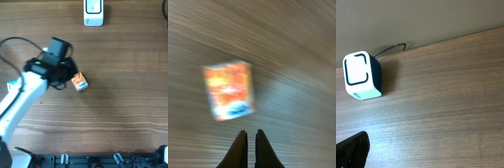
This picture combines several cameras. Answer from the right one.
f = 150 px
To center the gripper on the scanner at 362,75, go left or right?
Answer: It's left for the scanner at 362,75.
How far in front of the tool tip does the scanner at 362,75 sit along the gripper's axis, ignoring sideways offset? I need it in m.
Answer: 0.316 metres in the pointing direction.
